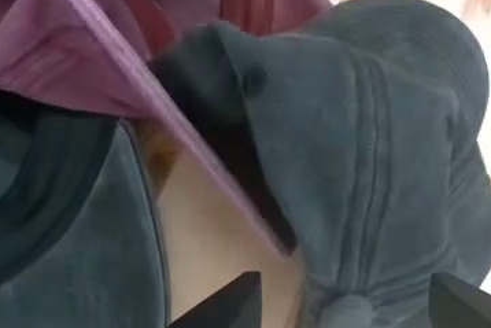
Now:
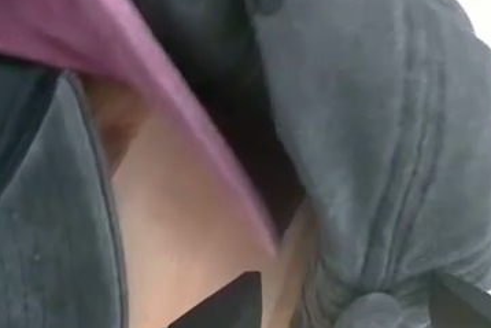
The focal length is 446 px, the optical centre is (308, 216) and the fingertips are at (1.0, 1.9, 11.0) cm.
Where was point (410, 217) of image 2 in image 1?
[372, 237]
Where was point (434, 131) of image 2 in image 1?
[383, 172]
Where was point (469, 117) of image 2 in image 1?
[414, 157]
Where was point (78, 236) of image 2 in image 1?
[133, 245]
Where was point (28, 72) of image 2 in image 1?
[95, 120]
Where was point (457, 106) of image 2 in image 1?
[402, 150]
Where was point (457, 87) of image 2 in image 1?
[402, 135]
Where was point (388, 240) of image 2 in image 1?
[357, 255]
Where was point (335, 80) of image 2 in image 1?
[304, 141]
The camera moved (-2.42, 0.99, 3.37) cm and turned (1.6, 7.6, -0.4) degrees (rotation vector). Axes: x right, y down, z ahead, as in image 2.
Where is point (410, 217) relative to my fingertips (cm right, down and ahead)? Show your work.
Same point in image 1: (372, 237)
Lens distortion: small
Without the rotation = (372, 237) rotated by (-1.6, -7.6, 0.4) degrees = (312, 249)
Shift in x = 312 - 410 = -98 px
Pixels from centre = 312 - 308 = 4 px
Depth = (focal length * move right - pixels from centre * move ahead) / shift = (446 * (-2.42) - 4 * 3.37) / (-98) = (-1079.32 - 13.48) / (-98) = -1092.8 / (-98) = 11.2 cm
Right of the camera = (x - centre x) * depth / focal length = (410 - 308) * 11.2 / 446 = 2.6 cm
Down from the camera = (y - centre y) * depth / focal length = (217 - 216) * 11.2 / 446 = 0.0 cm
Offset = (right, down, depth) - fingertips = (2.6, 0.0, 11.2) - (1.0, 1.9, 11.0) = (1.6, -1.9, 0.2) cm
Between the fingers? maybe
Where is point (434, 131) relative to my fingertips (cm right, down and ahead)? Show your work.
Same point in image 1: (383, 172)
Lens distortion: small
Without the rotation = (383, 172) rotated by (-1.6, -7.6, 0.4) degrees = (323, 185)
Shift in x = 323 - 434 = -111 px
Pixels from centre = 323 - 308 = 15 px
Depth = (focal length * move right - pixels from centre * move ahead) / shift = (446 * (-2.42) - 15 * 3.37) / (-111) = (-1079.32 - 50.55) / (-111) = -1129.87 / (-111) = 10.2 cm
Right of the camera = (x - centre x) * depth / focal length = (434 - 308) * 10.2 / 446 = 2.9 cm
Down from the camera = (y - centre y) * depth / focal length = (131 - 216) * 10.2 / 446 = -1.9 cm
Offset = (right, down, depth) - fingertips = (2.9, -1.9, 10.2) - (1.0, 1.9, 11.0) = (1.9, -3.8, -0.8) cm
Between the fingers? no
